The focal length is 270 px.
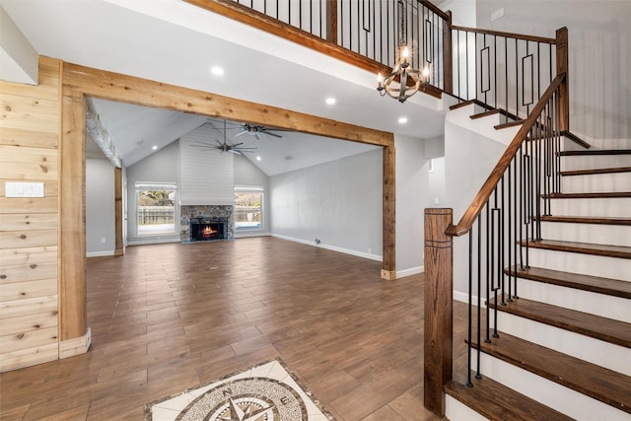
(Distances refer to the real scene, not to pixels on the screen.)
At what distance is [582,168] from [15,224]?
5265mm

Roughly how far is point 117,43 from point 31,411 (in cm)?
263

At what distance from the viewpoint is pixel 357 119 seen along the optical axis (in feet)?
12.8

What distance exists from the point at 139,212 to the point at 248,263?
536 cm

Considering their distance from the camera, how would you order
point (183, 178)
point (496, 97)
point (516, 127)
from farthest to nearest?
point (183, 178) > point (496, 97) > point (516, 127)

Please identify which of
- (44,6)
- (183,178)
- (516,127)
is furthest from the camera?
(183,178)

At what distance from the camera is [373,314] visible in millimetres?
3232

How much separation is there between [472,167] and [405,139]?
164 centimetres

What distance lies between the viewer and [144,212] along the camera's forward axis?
904cm

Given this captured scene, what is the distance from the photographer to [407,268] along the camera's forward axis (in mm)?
4926

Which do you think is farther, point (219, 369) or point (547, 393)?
point (219, 369)

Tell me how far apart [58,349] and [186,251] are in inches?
218

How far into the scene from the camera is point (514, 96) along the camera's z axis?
3.97 meters

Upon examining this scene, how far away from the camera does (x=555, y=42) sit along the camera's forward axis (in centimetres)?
277

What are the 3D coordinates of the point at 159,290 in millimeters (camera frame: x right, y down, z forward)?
(-2438, 1246, 4148)

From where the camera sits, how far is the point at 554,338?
1.56 m

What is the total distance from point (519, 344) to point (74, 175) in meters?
3.61

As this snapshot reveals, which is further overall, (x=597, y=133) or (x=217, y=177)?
(x=217, y=177)

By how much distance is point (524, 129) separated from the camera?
1979 millimetres

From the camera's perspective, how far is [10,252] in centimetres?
212

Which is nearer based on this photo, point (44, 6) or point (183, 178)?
point (44, 6)

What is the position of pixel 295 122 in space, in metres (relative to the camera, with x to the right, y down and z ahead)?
(-0.27, -1.16, 3.52)

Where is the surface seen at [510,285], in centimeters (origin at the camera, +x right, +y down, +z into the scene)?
(137, 53, 187)
